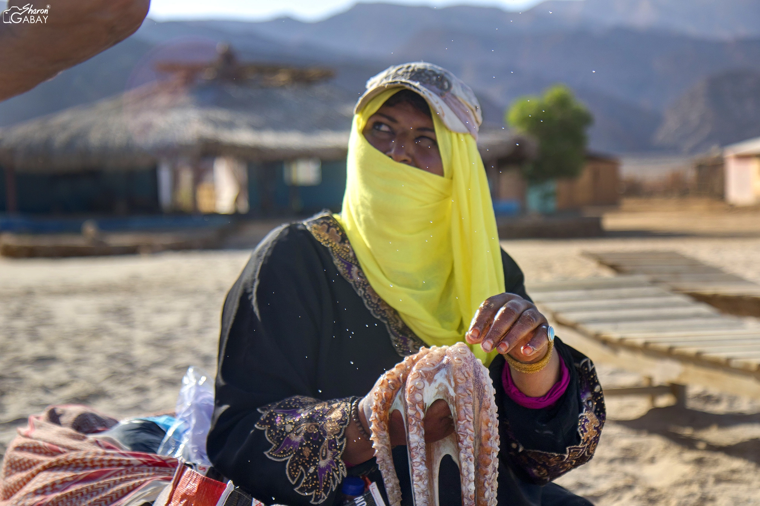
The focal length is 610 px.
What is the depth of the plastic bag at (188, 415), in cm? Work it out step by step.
Edge pixels: (209, 375), (183, 461)
Real span ≈ 23.5 cm
Apparent span = √((209 − 183)² + (461 − 375)²) = 90 px
Distance from the camera = focal length × real span / apparent span = 610 × 23.5 / 90 = 159.3 cm
